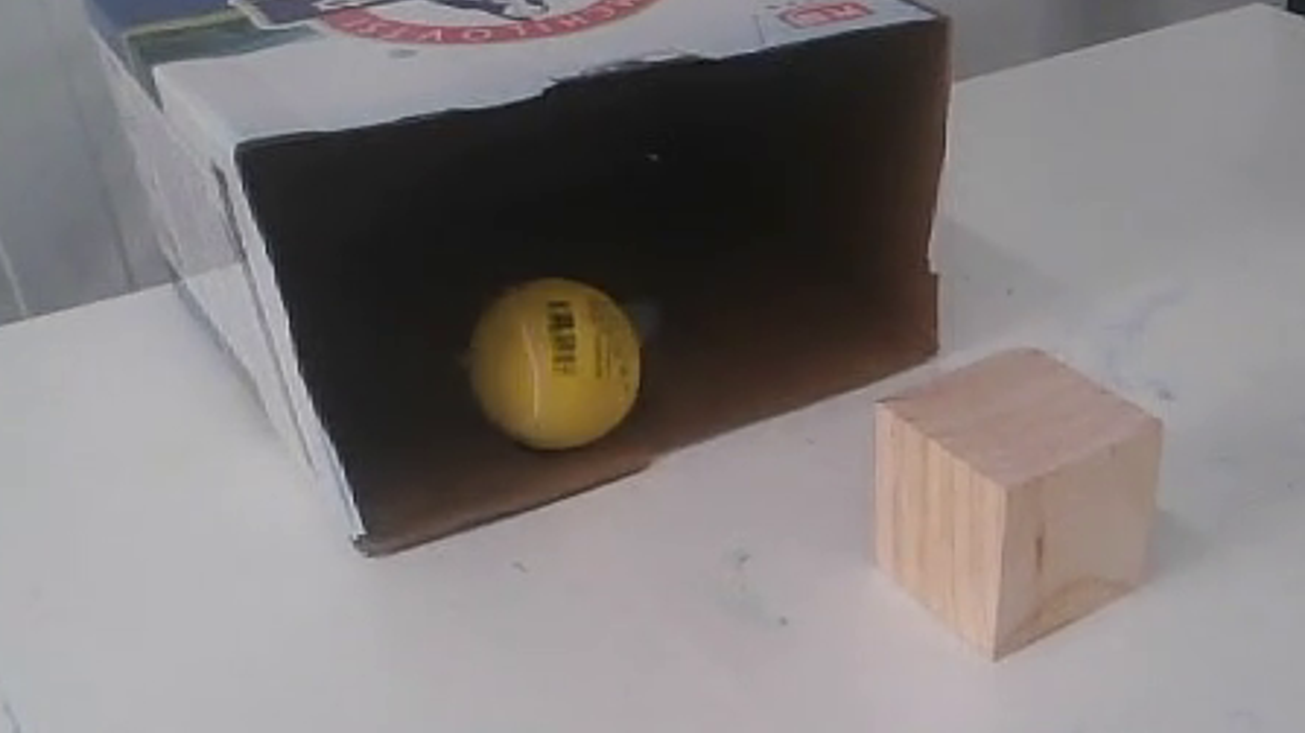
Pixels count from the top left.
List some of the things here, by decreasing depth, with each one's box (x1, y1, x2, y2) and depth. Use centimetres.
- yellow ball: [467, 277, 642, 450]; 48.6 cm
- wooden cube: [876, 350, 1162, 657]; 39.1 cm

